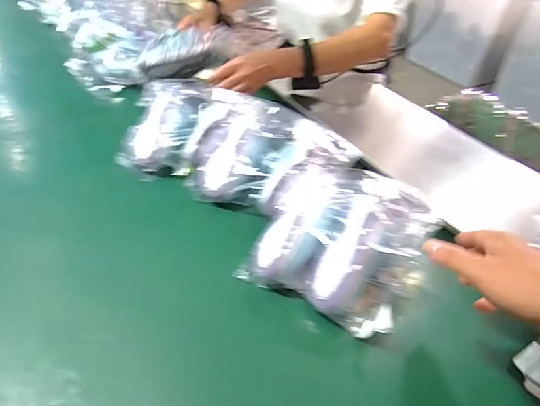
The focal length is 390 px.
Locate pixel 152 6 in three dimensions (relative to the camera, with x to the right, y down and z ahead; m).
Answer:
(-0.318, -0.532, 1.053)

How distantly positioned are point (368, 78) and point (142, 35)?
584mm

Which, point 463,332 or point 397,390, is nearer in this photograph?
point 397,390

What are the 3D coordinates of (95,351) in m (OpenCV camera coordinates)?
(-0.189, 0.161, 0.421)

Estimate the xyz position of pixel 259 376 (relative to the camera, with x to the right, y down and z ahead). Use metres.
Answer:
(-0.011, 0.187, 0.421)

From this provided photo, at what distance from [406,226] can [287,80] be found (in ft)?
1.618

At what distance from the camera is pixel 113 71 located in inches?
34.31

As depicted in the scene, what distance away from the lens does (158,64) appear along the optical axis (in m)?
0.748

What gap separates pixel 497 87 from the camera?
2.500 metres

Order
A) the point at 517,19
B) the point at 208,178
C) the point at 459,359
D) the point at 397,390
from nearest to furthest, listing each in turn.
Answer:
the point at 397,390 < the point at 459,359 < the point at 208,178 < the point at 517,19

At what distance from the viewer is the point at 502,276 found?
0.309 m

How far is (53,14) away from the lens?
117.8 cm

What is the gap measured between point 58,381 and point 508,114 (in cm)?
117.6

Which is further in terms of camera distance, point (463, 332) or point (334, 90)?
point (334, 90)

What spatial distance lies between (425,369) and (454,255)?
16.2 cm

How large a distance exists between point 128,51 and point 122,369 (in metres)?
0.748

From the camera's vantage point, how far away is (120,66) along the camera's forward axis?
892 millimetres

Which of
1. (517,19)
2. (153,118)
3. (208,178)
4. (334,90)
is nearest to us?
(208,178)

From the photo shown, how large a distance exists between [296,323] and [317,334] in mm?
28

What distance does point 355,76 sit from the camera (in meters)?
1.035

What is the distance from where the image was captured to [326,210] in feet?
1.712

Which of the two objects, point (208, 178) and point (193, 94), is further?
point (193, 94)

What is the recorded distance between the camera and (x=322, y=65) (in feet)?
2.674
